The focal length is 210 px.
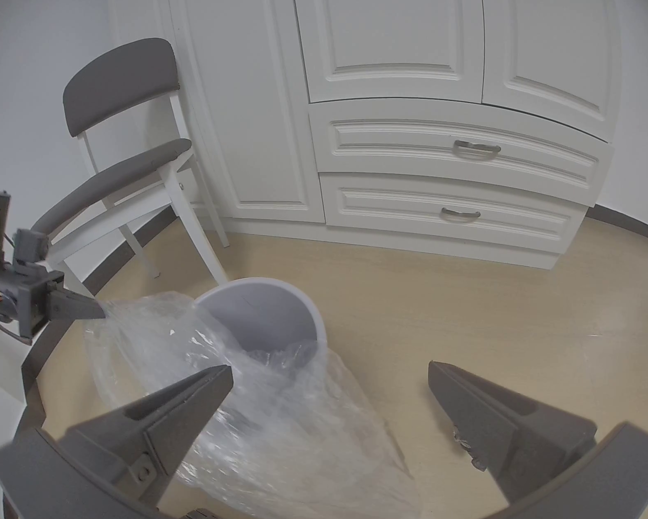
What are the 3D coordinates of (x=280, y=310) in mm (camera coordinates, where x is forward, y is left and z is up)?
(322, 67, -78)

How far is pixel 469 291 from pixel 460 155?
0.357 meters

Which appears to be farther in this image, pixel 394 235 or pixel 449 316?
pixel 394 235

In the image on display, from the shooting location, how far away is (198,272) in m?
0.726

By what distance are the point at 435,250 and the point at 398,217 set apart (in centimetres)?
16.9

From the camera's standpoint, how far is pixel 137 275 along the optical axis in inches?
30.28

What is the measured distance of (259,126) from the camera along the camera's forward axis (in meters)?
0.534

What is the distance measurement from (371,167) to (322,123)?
0.540 ft

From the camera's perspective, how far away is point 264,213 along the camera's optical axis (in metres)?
0.752

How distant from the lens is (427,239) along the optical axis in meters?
0.616

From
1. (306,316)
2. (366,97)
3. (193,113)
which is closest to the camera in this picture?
(306,316)

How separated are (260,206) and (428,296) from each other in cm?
61.8

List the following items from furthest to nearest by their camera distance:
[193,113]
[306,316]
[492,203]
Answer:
1. [193,113]
2. [492,203]
3. [306,316]

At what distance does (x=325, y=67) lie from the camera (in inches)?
15.25

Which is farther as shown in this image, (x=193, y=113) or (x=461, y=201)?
(x=193, y=113)

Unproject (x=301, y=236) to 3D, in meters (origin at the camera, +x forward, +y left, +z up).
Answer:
(0.782, 0.083, 0.086)

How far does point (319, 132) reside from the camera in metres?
0.492

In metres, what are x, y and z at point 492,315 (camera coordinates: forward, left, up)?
(0.451, -0.434, -0.142)

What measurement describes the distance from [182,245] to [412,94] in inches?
41.01

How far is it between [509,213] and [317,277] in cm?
57.6

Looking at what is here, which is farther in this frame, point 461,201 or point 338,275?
point 338,275

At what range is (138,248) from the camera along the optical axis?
0.650 metres

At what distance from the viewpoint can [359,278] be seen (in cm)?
61.5
